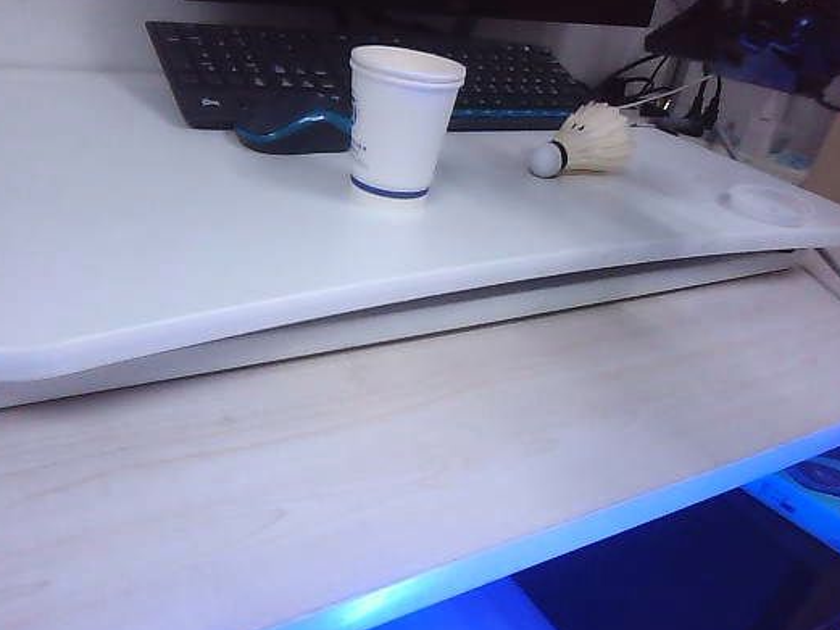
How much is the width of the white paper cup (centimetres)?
6.0cm.
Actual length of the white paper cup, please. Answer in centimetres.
9.3cm.
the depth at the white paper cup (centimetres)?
44.8cm.
